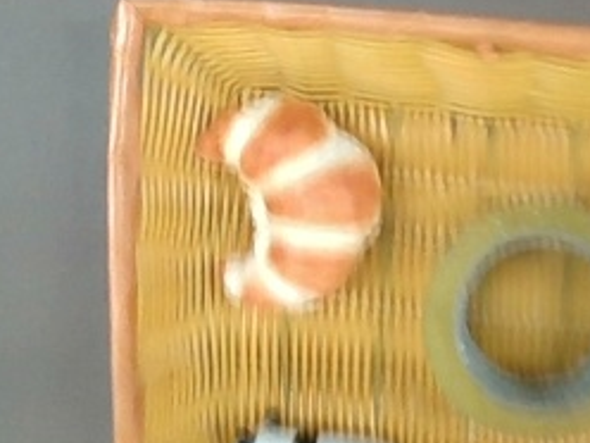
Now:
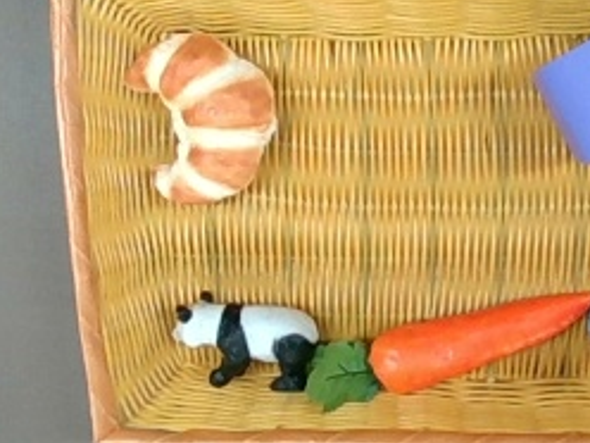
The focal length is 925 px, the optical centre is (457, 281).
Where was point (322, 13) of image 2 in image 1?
[449, 83]
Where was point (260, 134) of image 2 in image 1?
[360, 230]
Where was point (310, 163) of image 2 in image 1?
[415, 262]
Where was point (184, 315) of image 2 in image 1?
[244, 440]
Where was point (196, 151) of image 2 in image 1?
[278, 246]
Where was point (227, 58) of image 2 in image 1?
[327, 133]
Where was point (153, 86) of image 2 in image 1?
[231, 160]
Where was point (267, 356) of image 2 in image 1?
out of view
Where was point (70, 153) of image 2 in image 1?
[121, 239]
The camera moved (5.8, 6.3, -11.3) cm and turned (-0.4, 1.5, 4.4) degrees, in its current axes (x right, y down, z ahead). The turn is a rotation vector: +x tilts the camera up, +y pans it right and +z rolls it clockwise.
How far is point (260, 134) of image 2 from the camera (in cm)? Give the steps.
Same point in image 1: (360, 230)
Lens distortion: small
Without the rotation = (360, 230) rotated by (0.4, -1.5, -4.4) degrees = (332, 232)
Shift in y = 232 - 134 = 98 px
Pixels from centre = 232 - 281 = -49 px
Depth = (focal length · move down - pixels from centre · move ahead) / shift = (925 · 6.3 - (-49) · (-11.3)) / 98 = (5827.5 - 553.7) / 98 = 5273.8 / 98 = 53.8 cm
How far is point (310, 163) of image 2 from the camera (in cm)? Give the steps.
Same point in image 1: (415, 262)
Lens distortion: small
Without the rotation = (415, 262) rotated by (0.4, -1.5, -4.4) degrees = (389, 260)
Shift in y = 260 - 163 = 97 px
Pixels from centre = 260 - 281 = -21 px
Depth = (focal length · move down - pixels from centre · move ahead) / shift = (925 · 6.3 - (-21) · (-11.3)) / 97 = (5827.5 - 237.3) / 97 = 5590.2 / 97 = 57.6 cm
